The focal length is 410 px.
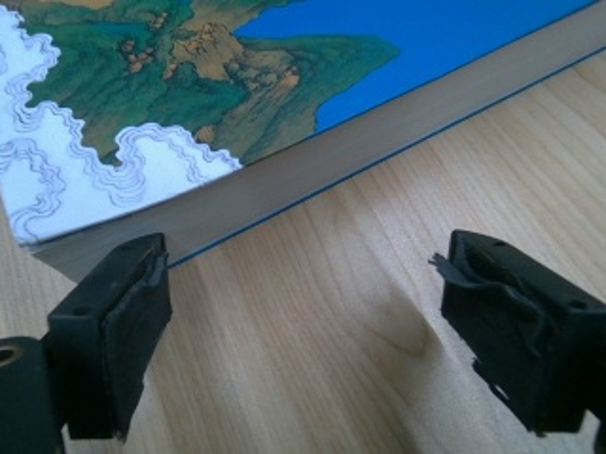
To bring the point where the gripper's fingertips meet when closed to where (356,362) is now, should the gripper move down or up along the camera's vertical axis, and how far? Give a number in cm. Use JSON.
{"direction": "down", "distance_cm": 2.8}

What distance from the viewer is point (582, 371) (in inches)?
2.57

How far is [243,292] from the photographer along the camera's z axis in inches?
4.39

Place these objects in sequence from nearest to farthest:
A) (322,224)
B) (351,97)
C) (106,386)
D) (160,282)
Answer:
(106,386) → (160,282) → (351,97) → (322,224)

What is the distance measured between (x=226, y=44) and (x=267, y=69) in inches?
0.57

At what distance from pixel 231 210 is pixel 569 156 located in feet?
0.372

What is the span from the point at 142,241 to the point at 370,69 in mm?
70

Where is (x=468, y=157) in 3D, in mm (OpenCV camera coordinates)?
(54, -23, 138)

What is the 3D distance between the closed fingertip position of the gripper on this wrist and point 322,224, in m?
0.014

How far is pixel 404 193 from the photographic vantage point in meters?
0.130

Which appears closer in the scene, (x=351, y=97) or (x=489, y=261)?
(x=489, y=261)

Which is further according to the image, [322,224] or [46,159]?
[322,224]

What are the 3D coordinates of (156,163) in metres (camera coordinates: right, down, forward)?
(-0.033, -0.014, 0.091)

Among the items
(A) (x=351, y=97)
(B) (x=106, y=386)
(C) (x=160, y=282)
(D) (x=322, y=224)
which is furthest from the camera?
(D) (x=322, y=224)

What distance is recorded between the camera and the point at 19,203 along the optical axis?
0.084 m

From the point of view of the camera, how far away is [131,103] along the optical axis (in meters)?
0.098

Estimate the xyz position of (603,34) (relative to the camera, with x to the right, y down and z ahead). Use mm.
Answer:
(106, -68, 153)

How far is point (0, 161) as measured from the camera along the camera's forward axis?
88 mm

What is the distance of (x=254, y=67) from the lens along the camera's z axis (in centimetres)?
10.4

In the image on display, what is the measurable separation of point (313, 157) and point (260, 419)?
0.217ft

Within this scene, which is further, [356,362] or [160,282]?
[356,362]

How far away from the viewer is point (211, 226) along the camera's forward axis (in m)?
0.108

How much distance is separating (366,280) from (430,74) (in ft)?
0.186

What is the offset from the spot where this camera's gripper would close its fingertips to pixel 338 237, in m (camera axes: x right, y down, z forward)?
(0.010, -0.004, 0.009)

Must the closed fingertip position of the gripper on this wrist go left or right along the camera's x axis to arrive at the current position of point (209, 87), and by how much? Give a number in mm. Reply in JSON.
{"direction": "left", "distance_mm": 23}

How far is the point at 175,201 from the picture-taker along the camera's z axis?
90mm

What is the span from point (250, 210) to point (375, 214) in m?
0.039
